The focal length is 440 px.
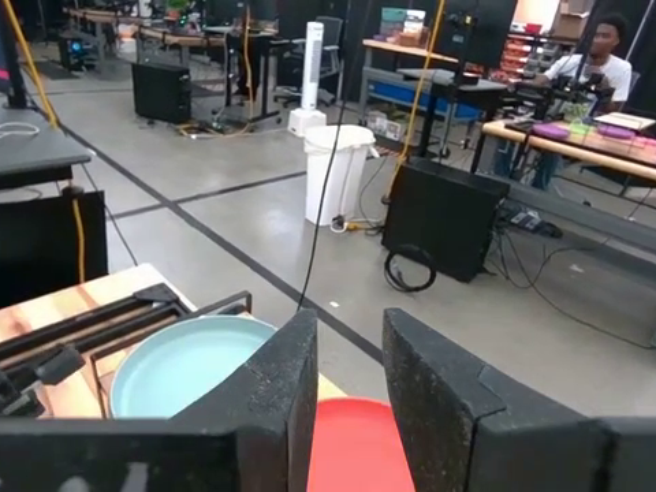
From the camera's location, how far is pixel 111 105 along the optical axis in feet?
17.10

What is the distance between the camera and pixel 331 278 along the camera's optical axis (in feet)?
8.51

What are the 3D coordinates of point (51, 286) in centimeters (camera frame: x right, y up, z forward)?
(-92.4, -13.4, 143.8)

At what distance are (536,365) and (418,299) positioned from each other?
66.1 cm

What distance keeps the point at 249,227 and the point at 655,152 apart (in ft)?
7.61

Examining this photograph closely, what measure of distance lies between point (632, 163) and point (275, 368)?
99.69 inches

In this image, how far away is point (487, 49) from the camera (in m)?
2.63

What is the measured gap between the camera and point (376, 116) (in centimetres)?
511.2

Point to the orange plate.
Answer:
(349, 444)

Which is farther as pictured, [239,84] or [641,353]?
[239,84]

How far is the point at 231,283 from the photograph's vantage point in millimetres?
2446

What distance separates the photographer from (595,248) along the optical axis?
286.7cm

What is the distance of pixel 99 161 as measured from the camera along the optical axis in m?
3.71

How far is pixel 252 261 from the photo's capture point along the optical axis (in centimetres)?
264.8

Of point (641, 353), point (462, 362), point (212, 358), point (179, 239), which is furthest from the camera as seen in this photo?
point (179, 239)

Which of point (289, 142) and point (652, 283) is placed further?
point (289, 142)

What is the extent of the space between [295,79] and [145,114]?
179.6 centimetres

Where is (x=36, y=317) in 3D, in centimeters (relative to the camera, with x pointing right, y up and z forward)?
(-50.2, -12.3, 73.8)
